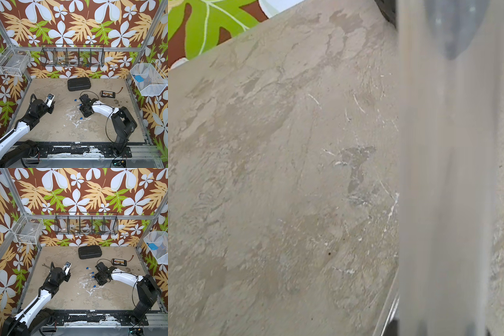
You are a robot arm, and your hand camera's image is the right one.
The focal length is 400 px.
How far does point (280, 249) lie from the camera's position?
1.148 feet

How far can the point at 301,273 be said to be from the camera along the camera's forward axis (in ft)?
1.09

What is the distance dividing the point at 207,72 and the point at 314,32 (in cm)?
13.2

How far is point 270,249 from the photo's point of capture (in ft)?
1.16

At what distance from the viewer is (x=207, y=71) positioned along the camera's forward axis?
1.669 ft

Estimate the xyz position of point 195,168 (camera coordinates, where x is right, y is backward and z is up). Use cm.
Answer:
(-12.8, -43.6, 0.3)

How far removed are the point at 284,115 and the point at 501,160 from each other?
0.726 feet

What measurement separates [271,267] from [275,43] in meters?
0.25

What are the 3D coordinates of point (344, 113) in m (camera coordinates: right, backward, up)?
(0.011, -0.390, 0.049)

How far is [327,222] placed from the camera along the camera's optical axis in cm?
34.2

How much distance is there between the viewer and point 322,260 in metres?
0.33

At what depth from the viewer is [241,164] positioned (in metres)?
0.41

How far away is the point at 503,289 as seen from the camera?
0.26 metres

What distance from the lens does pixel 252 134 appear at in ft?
1.40

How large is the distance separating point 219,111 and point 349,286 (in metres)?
0.24

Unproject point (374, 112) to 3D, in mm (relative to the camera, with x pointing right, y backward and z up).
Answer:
(37, -376, 49)

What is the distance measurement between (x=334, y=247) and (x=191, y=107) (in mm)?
251

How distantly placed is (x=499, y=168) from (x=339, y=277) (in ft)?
0.47
